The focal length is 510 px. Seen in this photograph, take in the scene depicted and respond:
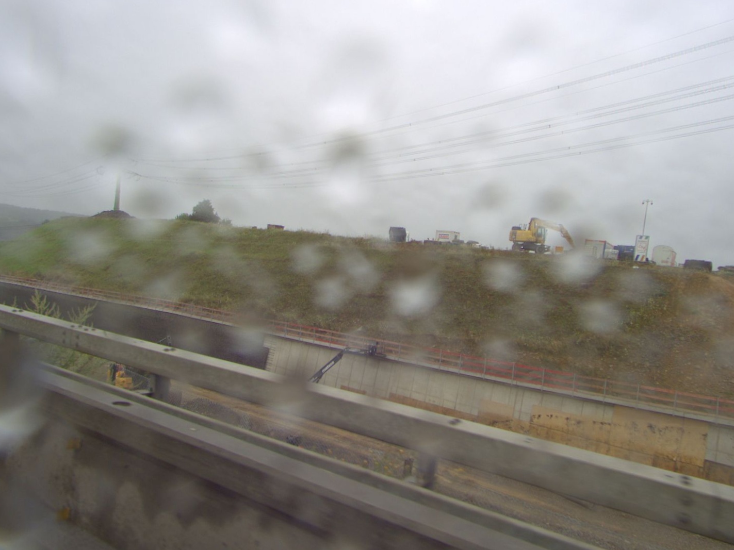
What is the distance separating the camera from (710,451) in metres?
29.6

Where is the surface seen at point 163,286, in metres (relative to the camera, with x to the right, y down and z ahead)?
(-28.48, 1.56, 70.71)

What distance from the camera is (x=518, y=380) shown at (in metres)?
35.7

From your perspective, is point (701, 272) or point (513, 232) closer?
point (701, 272)

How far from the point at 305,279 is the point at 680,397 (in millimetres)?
39523

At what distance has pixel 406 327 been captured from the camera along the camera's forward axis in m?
47.1

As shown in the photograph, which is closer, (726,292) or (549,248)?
(726,292)

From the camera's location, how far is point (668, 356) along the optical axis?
36.2 m

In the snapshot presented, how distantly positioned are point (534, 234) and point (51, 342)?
59047 mm

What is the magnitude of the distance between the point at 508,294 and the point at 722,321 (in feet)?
53.7

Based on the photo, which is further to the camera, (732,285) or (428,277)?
(428,277)

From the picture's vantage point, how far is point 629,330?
39.2 metres

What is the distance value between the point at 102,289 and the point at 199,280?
13.9 metres

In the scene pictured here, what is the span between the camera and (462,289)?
50.0 meters

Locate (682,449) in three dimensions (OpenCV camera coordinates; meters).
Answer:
(18.84, 10.02, 30.29)

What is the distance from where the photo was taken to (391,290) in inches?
2092

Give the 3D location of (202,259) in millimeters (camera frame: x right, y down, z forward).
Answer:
(-24671, -2312, 75931)

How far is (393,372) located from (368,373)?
2520 mm

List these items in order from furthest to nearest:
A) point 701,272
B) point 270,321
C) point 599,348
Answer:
1. point 270,321
2. point 701,272
3. point 599,348

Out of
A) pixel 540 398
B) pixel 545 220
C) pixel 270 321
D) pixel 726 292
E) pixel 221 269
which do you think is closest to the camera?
pixel 540 398

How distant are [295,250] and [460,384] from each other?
36.6 meters

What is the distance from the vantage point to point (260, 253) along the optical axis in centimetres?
7153

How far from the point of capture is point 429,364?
3945cm
